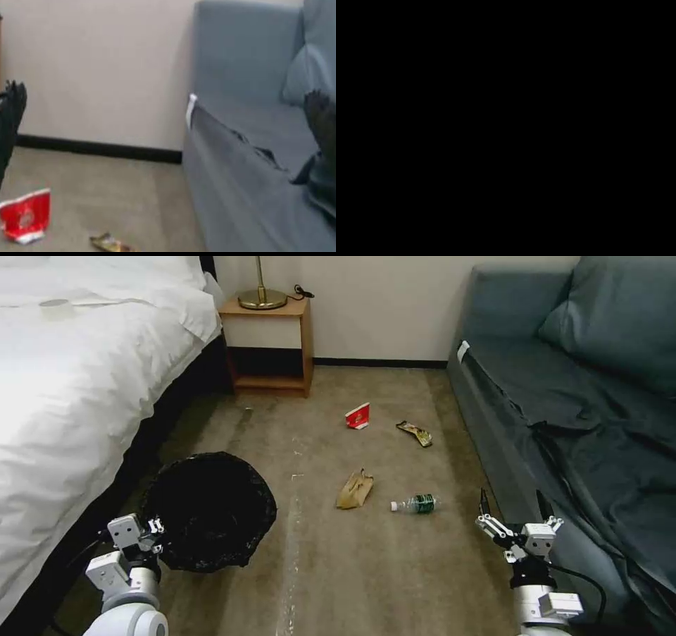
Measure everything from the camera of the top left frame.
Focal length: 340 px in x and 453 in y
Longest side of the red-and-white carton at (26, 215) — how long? 14.4 centimeters
